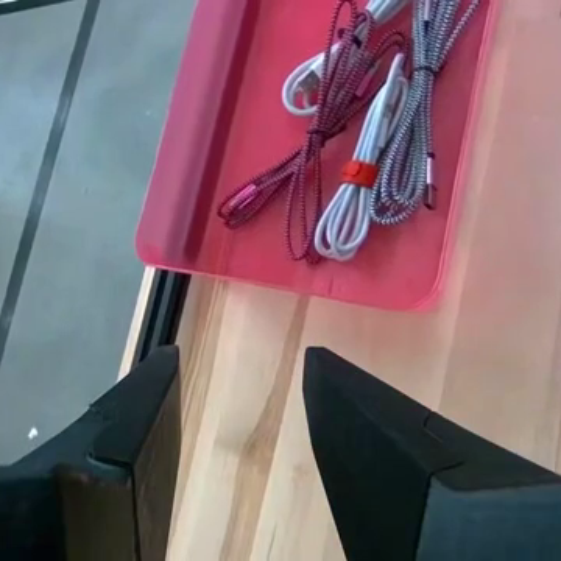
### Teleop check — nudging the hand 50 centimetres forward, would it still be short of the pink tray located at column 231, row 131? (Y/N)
N

